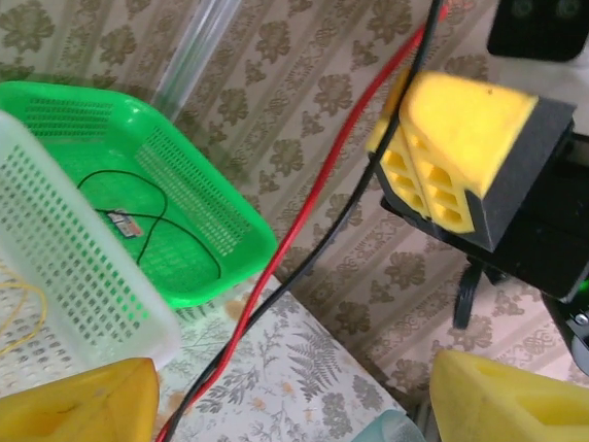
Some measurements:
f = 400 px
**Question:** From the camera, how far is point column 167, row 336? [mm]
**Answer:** about 357 millimetres

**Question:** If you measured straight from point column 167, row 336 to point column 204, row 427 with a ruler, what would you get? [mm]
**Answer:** about 140 millimetres

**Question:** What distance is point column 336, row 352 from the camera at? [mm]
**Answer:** about 658 millimetres

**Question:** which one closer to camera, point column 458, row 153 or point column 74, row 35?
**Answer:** point column 458, row 153

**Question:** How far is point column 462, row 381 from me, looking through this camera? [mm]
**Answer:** about 78 millimetres

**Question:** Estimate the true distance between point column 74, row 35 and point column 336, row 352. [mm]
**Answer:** about 613 millimetres

